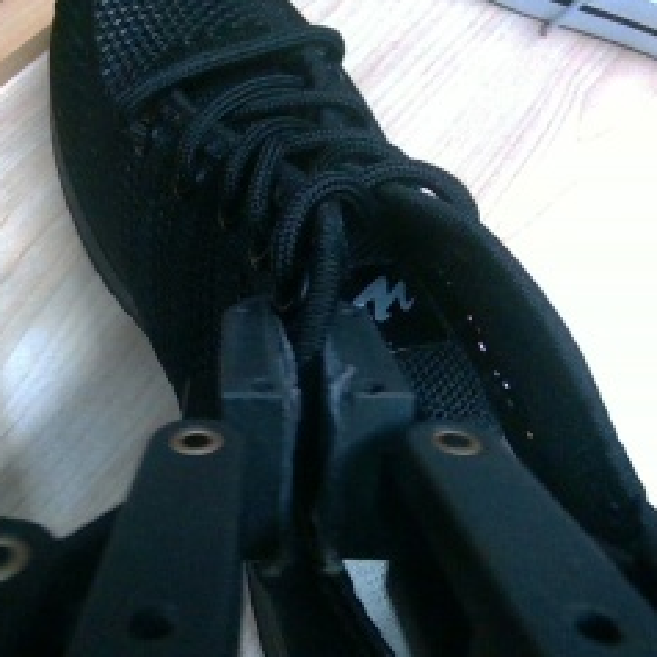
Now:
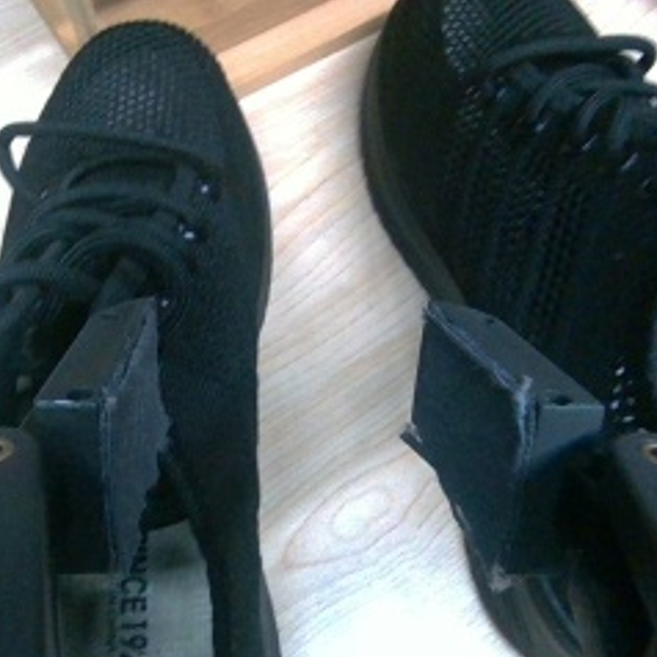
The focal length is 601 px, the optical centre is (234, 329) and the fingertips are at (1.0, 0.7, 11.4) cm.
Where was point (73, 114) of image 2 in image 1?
out of view
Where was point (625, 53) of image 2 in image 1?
[305, 51]
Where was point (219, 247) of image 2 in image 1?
out of view
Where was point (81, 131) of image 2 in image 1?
out of view
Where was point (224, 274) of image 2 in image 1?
out of view
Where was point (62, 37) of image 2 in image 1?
out of view
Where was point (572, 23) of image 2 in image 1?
[247, 11]
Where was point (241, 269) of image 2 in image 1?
out of view
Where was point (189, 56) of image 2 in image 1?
out of view
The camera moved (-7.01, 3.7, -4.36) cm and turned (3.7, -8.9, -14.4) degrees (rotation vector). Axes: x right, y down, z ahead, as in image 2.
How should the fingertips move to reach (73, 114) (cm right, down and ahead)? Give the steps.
In image 1: out of view, so can't triangulate
Estimated depth ≈ 19.4 cm
Right of the camera = (x - centre x) · depth / focal length = (73 - 234) · 19.4 / 601 = -5.2 cm
Down from the camera = (y - centre y) · depth / focal length = (114 - 329) · 19.4 / 601 = -6.9 cm
From the fingertips = (right, down, depth) - fingertips = (-5.2, -6.9, 19.4) - (1.0, 0.7, 11.4) = (-6.2, -7.6, 8.0) cm
Between the fingers? no
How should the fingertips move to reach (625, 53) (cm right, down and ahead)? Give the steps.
In image 1: (305, 51)
Lens distortion: small
Corrected for the turn = (305, 51) rotated by (-3.7, 8.9, 14.4) degrees = (462, 125)
Parallax in x = 462 - 625 = -163 px
Pixels from centre = 462 - 234 = 228 px
Depth = (focal length · move right - pixels from centre · move ahead) / parallax = (601 · (-7.01) - 228 · (-4.36)) / (-163) = (-4213.01 - (-994.08)) / (-163) = -3218.93 / (-163) = 19.7 cm
Right of the camera ≈ 12.9 cm
Down from the camera ≈ -9.2 cm
From the fingertips = (right, down, depth) - fingertips = (12.9, -9.2, 19.7) - (1.0, 0.7, 11.4) = (11.9, -9.9, 8.3) cm
Between the fingers? no
